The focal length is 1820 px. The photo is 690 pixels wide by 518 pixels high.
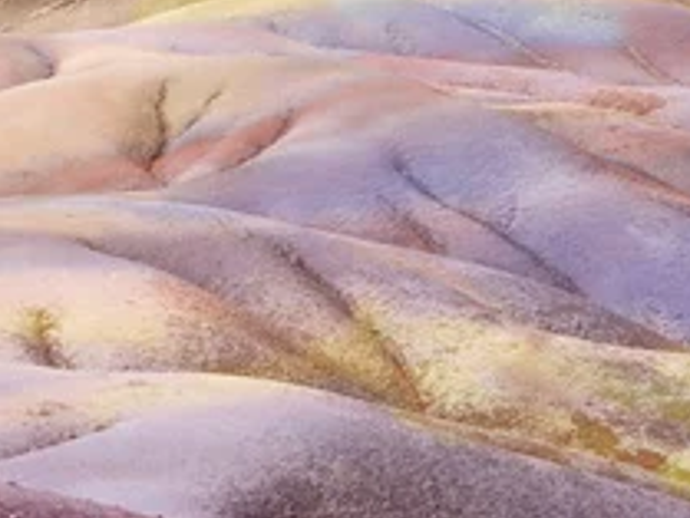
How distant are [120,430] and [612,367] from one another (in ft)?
22.9

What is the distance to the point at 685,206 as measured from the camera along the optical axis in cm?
2452

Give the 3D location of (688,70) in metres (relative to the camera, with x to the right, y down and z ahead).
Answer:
(6.88, -3.79, 37.03)

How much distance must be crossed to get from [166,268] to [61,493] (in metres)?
8.62

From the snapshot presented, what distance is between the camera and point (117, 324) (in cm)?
1820

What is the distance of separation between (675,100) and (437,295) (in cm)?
1223

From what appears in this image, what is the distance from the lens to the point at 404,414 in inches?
672

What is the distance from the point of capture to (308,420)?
14.7m

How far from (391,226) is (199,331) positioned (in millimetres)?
6531

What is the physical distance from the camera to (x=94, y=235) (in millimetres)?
21175

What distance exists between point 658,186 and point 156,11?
19086mm

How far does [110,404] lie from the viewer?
15.1 m

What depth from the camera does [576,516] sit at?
1448cm

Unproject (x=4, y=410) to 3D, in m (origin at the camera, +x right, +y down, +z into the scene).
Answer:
(-2.78, 1.24, 14.72)

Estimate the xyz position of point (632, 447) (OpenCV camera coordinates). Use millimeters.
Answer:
(2846, 1872, 18312)

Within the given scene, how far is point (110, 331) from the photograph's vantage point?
1804cm

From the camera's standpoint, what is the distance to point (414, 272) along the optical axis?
21450mm
